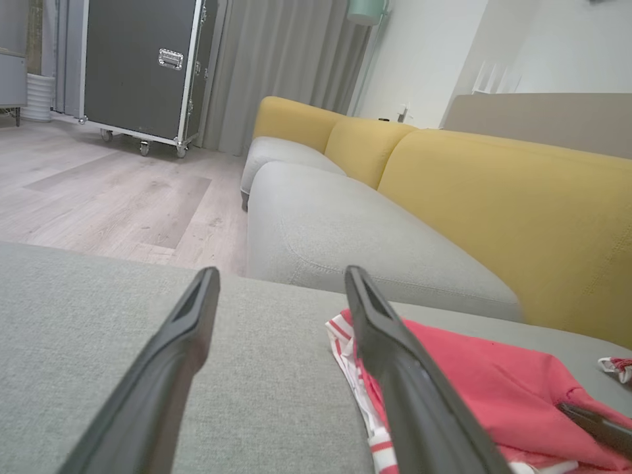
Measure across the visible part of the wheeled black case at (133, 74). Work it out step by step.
Physical span ≈ 70.9 cm
Edge pixels: (85, 71), (192, 79)
Span in the image = √((192 - 85)² + (79 - 71)²) = 107 px
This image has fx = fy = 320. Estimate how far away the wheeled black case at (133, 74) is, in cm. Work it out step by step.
Depth = focal length × physical span / span in the image = 320 × 70.9 / 107 = 212.0 cm
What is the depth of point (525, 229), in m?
0.764
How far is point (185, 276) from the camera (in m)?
0.369
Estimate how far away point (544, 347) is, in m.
0.408
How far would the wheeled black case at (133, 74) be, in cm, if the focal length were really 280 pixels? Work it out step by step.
Depth = focal length × physical span / span in the image = 280 × 70.9 / 107 = 185.5 cm
